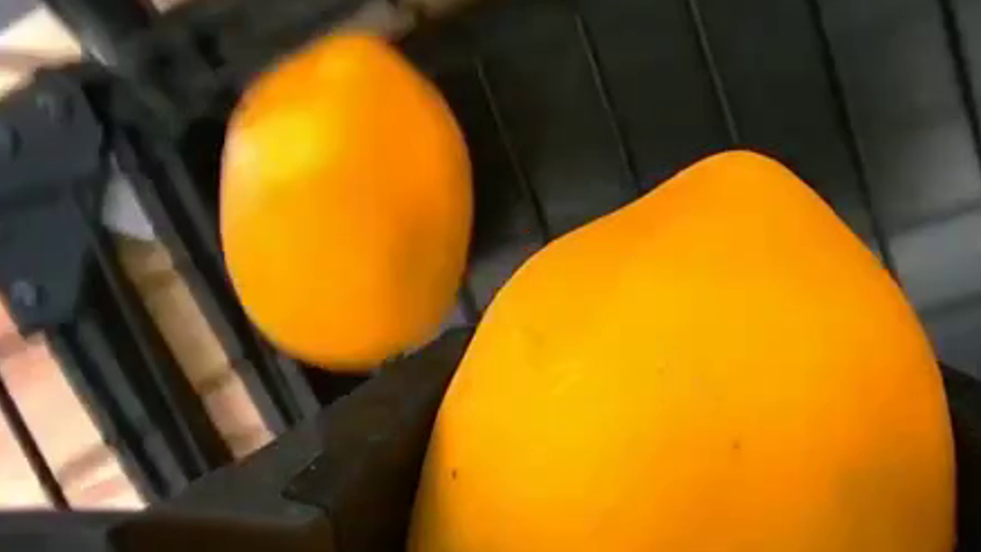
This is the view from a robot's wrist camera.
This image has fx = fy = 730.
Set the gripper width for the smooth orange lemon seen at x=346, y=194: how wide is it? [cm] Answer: 5.6
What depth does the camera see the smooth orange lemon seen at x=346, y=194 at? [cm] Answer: 15.7
